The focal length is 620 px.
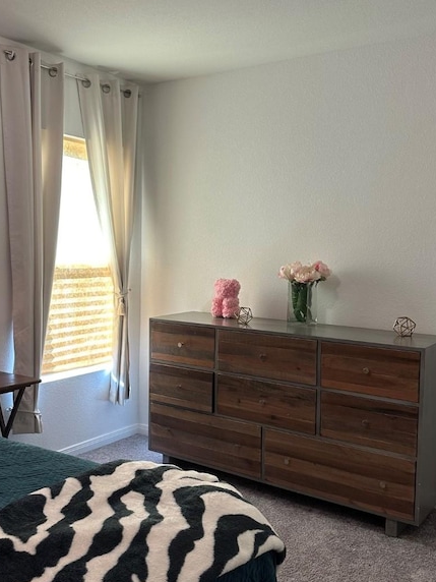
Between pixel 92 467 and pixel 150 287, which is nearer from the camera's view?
pixel 92 467

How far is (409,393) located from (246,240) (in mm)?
1573

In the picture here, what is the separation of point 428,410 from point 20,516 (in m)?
2.08

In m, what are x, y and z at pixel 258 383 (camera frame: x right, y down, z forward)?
(0.23, 0.51, 3.49)

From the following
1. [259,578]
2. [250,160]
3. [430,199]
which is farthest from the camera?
[250,160]

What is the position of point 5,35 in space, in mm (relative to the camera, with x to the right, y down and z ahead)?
(-1203, -1448, 3489)

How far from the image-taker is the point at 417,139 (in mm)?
3454

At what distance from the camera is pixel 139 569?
1470 millimetres

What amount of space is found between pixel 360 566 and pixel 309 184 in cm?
216

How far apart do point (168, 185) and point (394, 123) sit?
166 cm

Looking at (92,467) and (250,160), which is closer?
(92,467)

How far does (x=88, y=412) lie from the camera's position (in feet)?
14.1

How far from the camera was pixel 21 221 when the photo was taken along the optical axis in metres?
3.63

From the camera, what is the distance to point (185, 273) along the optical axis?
443cm

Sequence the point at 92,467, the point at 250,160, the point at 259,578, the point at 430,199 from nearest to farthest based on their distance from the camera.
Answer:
1. the point at 259,578
2. the point at 92,467
3. the point at 430,199
4. the point at 250,160

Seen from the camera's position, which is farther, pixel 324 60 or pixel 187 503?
pixel 324 60

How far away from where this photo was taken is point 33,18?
322 centimetres

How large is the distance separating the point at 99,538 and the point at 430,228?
256cm

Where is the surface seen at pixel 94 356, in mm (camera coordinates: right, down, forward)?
(-874, 462, 4366)

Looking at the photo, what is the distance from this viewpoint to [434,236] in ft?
11.2

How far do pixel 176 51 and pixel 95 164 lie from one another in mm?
920

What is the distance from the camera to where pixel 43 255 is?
149 inches

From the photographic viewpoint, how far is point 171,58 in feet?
12.6
